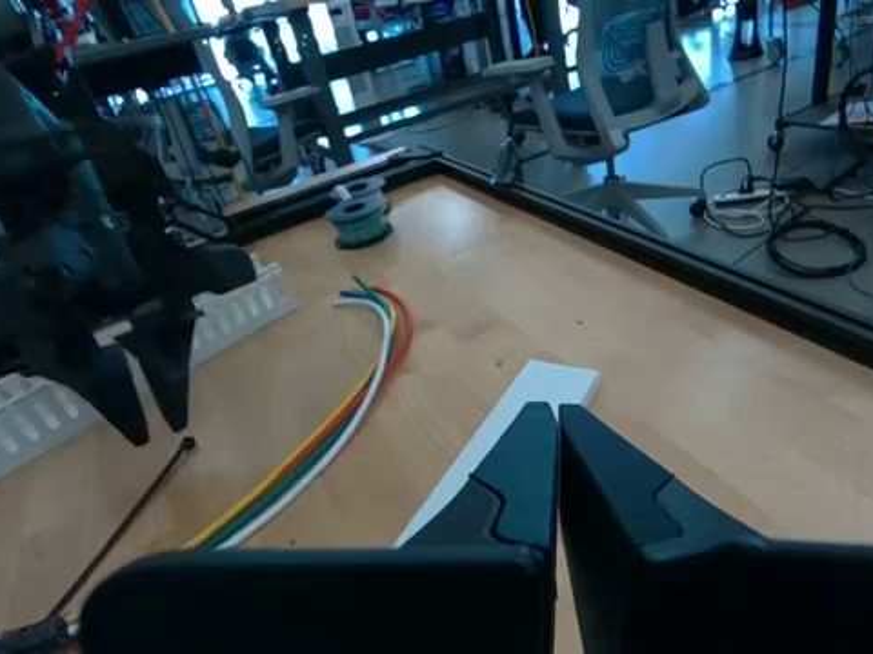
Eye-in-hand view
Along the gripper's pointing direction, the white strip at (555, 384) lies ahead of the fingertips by 24.6 centimeters.
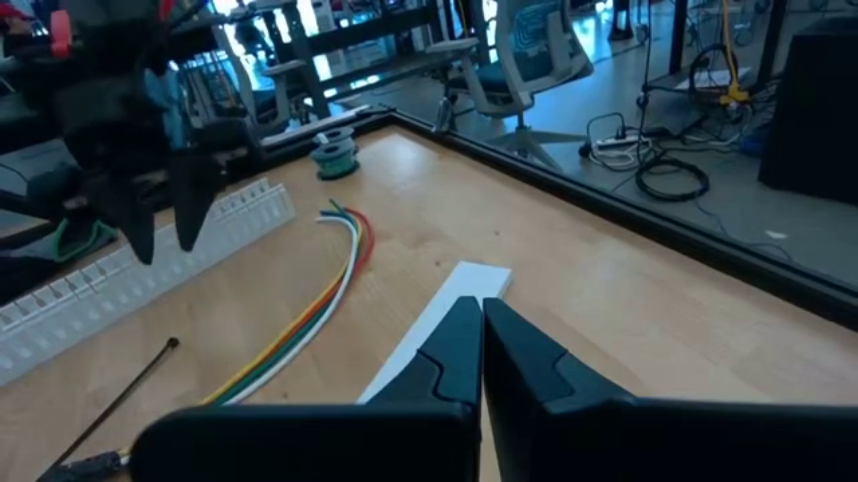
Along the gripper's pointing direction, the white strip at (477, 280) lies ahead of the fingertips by 24.6 centimeters.
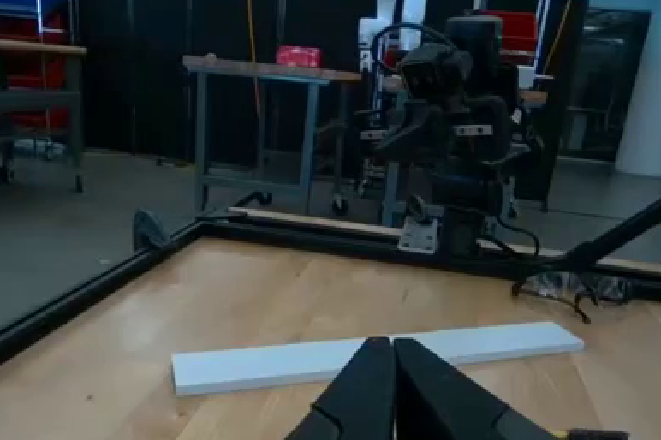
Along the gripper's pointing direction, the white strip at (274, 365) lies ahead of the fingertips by 30.5 centimeters.
